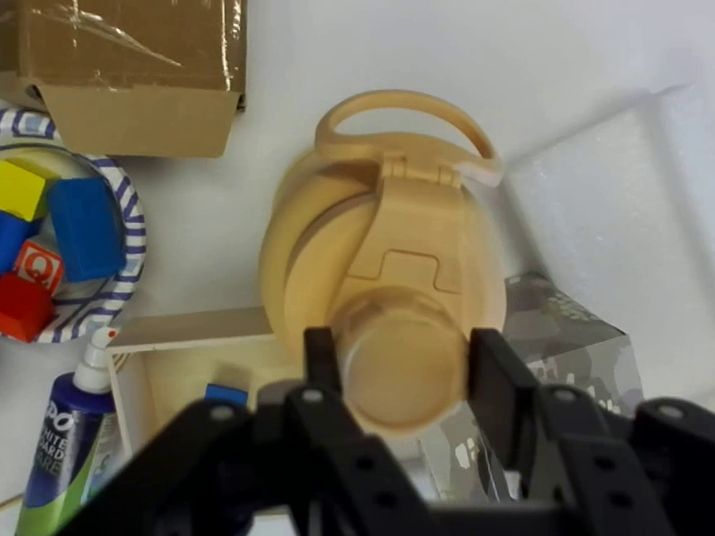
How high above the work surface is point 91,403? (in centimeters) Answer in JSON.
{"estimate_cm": 3.8}
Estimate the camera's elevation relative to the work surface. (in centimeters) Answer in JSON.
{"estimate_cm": 40.3}
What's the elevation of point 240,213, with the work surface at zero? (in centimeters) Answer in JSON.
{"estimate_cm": 0.0}
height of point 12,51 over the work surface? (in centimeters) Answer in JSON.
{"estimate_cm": 4.9}
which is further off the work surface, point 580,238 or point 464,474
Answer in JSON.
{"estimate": "point 464,474"}
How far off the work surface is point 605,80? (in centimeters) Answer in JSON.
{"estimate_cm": 0.0}
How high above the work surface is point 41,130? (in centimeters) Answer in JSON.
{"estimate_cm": 3.2}
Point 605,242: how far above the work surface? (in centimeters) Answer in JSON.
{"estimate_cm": 1.7}
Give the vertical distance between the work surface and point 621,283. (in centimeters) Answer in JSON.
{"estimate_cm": 1.7}
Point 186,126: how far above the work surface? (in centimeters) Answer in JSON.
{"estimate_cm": 4.2}
